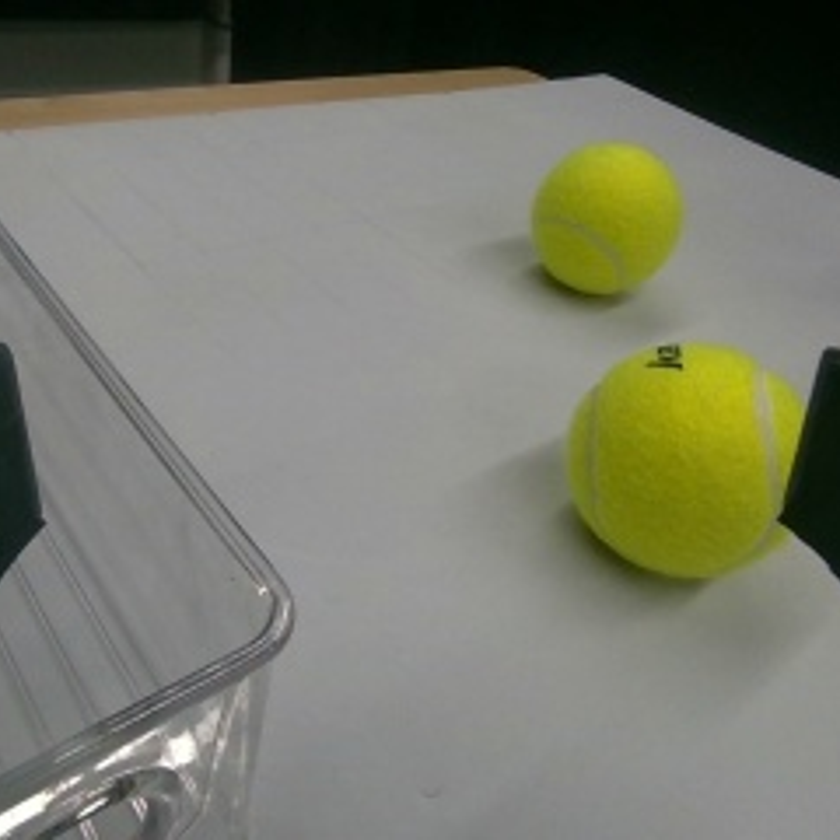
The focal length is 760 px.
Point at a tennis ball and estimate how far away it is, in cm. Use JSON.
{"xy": [687, 425], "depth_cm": 19.3}
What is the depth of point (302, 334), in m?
0.294
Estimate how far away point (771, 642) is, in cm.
21.3
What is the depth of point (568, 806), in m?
0.166
